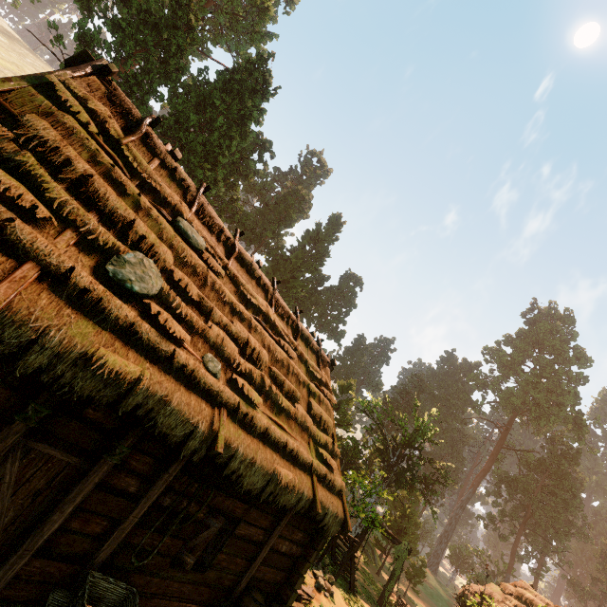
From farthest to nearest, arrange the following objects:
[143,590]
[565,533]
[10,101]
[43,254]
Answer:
[565,533], [143,590], [10,101], [43,254]

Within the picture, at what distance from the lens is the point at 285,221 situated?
160 ft

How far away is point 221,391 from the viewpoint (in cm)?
630

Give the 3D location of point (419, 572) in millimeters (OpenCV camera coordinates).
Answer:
(10462, 24211, 27328)

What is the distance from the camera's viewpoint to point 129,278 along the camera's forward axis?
5.14 m

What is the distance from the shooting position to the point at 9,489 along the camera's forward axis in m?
4.36

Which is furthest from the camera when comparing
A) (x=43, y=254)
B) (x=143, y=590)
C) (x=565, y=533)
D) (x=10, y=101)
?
(x=565, y=533)

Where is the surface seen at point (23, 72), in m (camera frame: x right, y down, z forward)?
(-56.70, -46.73, 61.41)

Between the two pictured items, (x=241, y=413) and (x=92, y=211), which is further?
(x=241, y=413)

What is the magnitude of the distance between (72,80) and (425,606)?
45385mm

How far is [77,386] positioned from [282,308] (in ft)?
24.0

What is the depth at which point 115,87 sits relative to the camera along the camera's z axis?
23.5 feet

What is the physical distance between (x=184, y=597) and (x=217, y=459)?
134 inches

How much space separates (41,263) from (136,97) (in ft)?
99.9

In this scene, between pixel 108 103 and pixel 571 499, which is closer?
pixel 108 103

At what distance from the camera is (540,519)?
4712 cm

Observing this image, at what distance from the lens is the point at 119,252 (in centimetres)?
535

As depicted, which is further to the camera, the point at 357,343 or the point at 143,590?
the point at 357,343

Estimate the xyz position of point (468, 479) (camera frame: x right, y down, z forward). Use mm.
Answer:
(35750, 38223, 65938)

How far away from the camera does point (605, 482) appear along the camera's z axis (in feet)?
226

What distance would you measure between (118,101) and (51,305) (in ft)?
18.4

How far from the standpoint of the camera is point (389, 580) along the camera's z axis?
62.5 feet

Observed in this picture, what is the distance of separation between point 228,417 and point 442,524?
95.3 m
